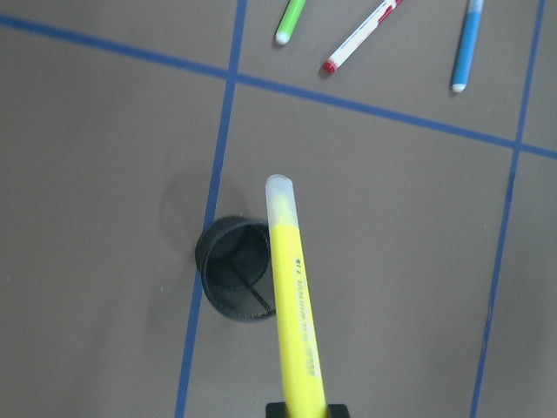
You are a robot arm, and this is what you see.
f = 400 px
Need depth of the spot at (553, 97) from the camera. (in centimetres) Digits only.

53.3

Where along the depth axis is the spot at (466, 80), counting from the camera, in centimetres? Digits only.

48.4

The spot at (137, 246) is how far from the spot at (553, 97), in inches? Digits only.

21.9

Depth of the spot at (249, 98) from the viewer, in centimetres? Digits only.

42.8

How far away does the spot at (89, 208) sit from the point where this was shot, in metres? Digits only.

0.396

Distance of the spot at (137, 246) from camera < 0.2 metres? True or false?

False.

